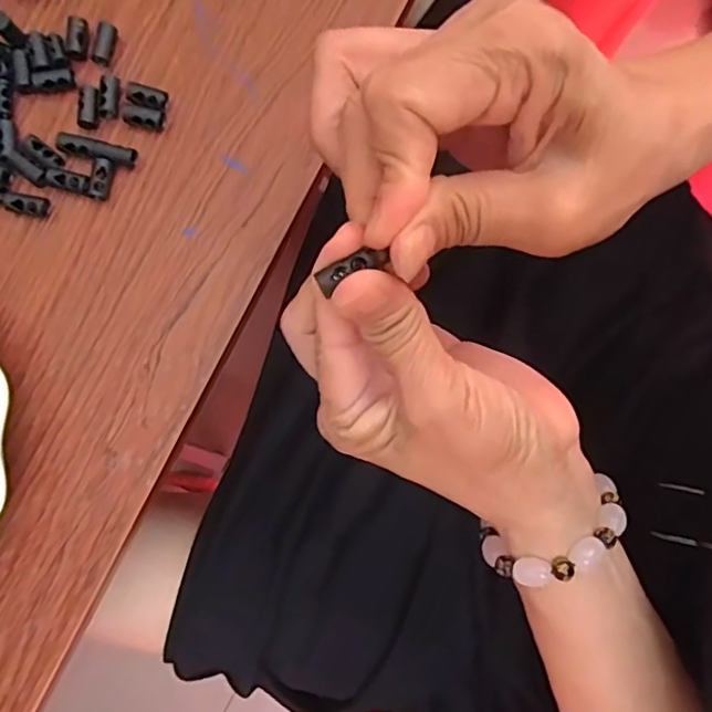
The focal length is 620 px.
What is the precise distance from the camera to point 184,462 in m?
0.764

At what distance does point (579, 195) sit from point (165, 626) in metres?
0.313

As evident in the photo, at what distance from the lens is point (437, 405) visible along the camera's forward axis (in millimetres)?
195

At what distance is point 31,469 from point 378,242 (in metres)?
0.197

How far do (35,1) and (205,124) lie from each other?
107mm

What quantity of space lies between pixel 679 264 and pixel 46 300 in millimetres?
375

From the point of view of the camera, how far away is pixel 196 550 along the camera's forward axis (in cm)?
35.1

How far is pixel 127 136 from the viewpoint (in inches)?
11.78

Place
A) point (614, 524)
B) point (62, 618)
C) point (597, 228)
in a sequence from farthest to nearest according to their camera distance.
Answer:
point (62, 618) → point (614, 524) → point (597, 228)

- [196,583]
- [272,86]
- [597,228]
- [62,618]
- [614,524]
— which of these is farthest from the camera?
[196,583]

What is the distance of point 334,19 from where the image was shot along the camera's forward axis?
1.017ft

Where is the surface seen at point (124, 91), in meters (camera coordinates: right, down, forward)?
(-0.110, -0.126, 0.295)

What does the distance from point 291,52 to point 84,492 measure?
230mm

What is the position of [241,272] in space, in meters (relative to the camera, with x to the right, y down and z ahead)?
(-0.054, -0.039, 0.290)

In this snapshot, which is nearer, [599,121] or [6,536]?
[599,121]

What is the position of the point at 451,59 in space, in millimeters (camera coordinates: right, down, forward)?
(25, -79, 164)

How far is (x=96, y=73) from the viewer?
300mm

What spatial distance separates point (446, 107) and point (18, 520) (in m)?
0.249

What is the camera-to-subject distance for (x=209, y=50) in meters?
0.304

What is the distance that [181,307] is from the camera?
0.289m

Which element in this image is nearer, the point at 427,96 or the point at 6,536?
the point at 427,96

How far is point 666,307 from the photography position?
0.388 m

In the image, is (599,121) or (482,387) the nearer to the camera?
(599,121)
